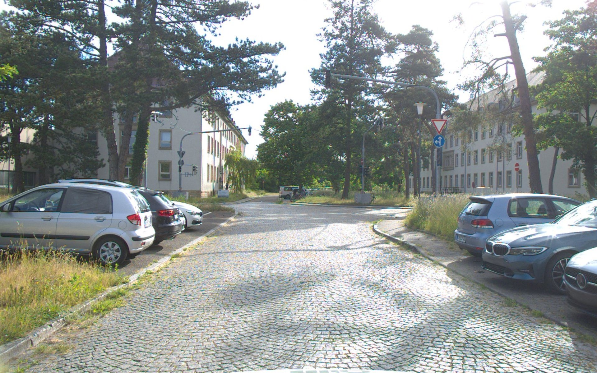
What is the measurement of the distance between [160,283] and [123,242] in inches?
65.8

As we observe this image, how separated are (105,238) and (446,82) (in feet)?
151

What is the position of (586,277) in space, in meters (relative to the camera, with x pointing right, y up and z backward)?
(3.44, -1.09, -6.10)

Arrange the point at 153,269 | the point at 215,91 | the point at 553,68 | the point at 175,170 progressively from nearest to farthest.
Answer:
the point at 153,269 < the point at 215,91 < the point at 553,68 < the point at 175,170

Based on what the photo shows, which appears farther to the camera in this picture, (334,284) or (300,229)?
(300,229)

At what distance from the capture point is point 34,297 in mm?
6331

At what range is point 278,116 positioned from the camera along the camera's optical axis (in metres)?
67.1

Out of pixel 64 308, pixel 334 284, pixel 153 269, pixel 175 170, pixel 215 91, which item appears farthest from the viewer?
pixel 175 170

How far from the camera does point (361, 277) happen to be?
8.92m

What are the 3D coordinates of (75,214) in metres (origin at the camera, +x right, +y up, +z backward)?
(-4.33, -0.56, -9.53)

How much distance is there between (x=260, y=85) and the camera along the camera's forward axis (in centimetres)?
3038

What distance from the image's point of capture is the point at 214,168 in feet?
223

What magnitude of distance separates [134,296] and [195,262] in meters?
3.43

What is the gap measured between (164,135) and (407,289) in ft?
176

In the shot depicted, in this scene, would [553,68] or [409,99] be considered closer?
[553,68]

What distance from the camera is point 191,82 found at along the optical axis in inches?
1170

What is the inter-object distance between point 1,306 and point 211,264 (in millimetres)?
4943

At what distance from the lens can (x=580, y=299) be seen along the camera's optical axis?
6.29m

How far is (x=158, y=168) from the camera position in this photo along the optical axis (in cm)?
5806

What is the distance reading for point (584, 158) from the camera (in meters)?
34.3

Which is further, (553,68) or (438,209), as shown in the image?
(553,68)

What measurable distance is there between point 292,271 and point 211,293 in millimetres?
2314

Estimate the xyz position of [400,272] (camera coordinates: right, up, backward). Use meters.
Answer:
(1.88, -1.65, -9.72)
